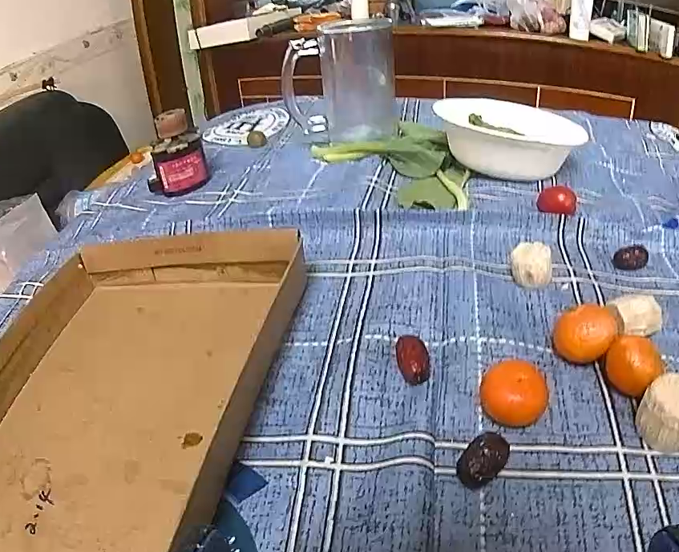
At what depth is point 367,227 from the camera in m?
0.382

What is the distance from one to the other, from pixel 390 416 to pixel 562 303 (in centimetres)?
13.9

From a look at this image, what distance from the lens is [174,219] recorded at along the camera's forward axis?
18.12 inches

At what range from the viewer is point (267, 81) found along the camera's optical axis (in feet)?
4.002

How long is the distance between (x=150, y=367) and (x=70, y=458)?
7.7 centimetres

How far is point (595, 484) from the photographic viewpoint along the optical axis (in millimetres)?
184

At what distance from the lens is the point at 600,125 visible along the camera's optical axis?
0.574 meters

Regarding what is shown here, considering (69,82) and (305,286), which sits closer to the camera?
(305,286)

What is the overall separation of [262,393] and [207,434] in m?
0.039

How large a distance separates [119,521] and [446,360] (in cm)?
19.2

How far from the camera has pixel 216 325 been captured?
31.5 cm

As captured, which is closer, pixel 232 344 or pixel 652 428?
pixel 652 428

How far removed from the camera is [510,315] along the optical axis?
28.4cm

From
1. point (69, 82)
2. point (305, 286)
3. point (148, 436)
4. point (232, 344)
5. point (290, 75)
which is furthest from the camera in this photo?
point (69, 82)

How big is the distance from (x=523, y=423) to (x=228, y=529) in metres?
0.145

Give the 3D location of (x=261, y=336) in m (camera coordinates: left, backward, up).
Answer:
(0.040, -0.251, -0.030)

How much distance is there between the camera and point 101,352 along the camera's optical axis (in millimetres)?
313

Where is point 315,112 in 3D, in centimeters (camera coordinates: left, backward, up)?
(4.1, -67.8, 23.3)

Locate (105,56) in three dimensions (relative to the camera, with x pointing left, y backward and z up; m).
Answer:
(0.833, -1.460, 0.789)

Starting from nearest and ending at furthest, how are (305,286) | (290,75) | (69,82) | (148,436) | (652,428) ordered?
(652,428)
(148,436)
(305,286)
(290,75)
(69,82)

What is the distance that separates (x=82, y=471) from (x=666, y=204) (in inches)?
20.09

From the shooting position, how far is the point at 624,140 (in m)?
0.536

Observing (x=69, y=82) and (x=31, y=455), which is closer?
(x=31, y=455)
